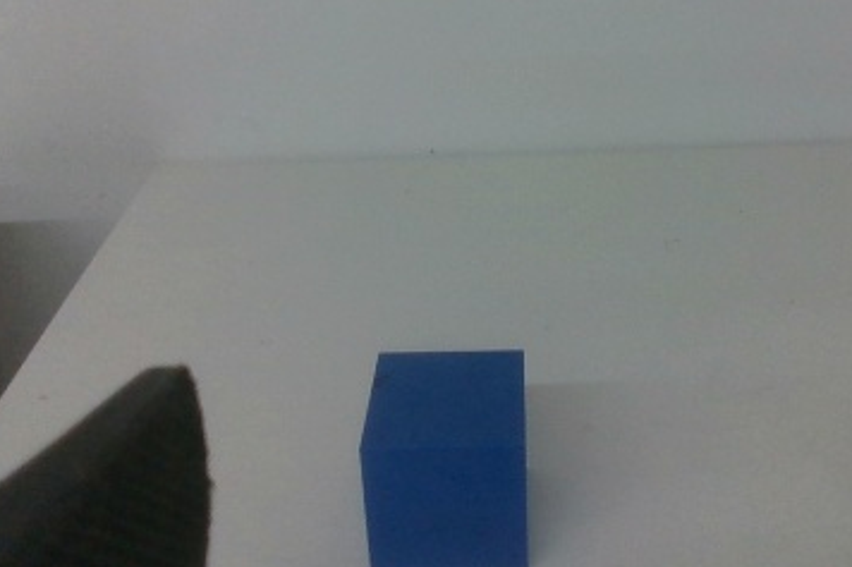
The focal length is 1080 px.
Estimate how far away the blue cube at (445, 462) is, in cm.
31.8
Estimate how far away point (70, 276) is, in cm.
67.4
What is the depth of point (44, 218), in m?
0.657
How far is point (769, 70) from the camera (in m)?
0.633
